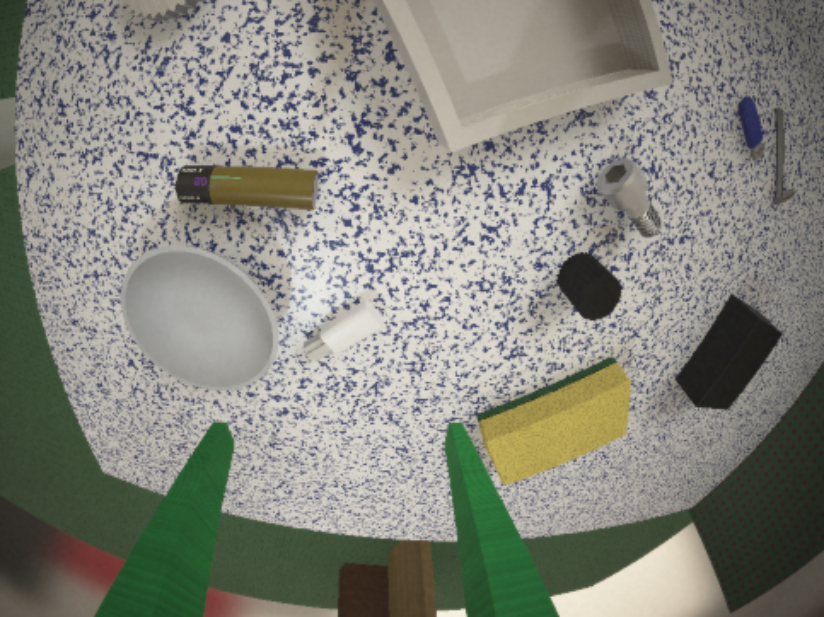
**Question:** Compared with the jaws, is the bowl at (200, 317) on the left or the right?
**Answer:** left

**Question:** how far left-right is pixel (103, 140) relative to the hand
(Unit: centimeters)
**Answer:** left by 13.1 centimeters

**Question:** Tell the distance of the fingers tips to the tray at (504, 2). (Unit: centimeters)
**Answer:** 18.3 centimeters

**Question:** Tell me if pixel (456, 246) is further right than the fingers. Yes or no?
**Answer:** yes

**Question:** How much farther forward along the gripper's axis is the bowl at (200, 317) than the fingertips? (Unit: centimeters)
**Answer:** 10.2 centimeters

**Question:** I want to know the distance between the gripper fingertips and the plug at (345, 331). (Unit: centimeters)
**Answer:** 9.7 centimeters

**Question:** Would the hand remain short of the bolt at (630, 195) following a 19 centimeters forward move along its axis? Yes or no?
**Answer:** no

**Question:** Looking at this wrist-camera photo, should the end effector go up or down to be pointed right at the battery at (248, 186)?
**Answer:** up

